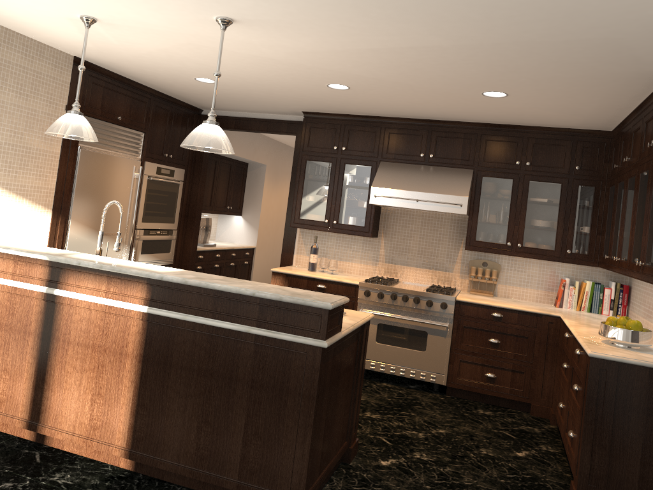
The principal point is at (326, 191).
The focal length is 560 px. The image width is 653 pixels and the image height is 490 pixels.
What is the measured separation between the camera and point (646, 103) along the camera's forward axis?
3978mm

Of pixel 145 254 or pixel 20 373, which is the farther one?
pixel 145 254

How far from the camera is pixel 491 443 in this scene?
413 centimetres

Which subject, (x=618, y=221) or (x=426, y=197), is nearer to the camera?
(x=618, y=221)

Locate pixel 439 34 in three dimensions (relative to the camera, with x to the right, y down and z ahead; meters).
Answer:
(0.63, -0.88, 3.15)

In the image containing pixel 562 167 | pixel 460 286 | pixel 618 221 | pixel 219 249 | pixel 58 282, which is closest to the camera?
pixel 58 282

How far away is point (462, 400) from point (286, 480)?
2.79 m

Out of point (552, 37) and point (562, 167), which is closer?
point (552, 37)

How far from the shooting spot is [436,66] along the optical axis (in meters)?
3.78

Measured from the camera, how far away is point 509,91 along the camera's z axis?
4.20m

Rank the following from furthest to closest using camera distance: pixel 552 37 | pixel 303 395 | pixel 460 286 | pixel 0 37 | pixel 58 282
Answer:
pixel 460 286, pixel 0 37, pixel 58 282, pixel 552 37, pixel 303 395

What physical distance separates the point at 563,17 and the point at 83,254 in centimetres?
301

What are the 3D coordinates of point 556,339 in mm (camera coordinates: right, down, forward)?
(1997, 1285, 4892)

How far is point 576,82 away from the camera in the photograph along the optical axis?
376cm

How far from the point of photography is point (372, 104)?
526cm

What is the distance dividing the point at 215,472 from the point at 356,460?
3.49ft

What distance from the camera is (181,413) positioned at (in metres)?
2.93

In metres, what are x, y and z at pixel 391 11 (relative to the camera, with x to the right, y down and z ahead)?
(0.34, -0.93, 2.90)

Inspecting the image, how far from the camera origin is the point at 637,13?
8.37ft

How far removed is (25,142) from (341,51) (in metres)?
2.59

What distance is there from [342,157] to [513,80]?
2.35 metres

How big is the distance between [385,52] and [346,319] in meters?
1.69

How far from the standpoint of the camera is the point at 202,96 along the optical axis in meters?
5.89
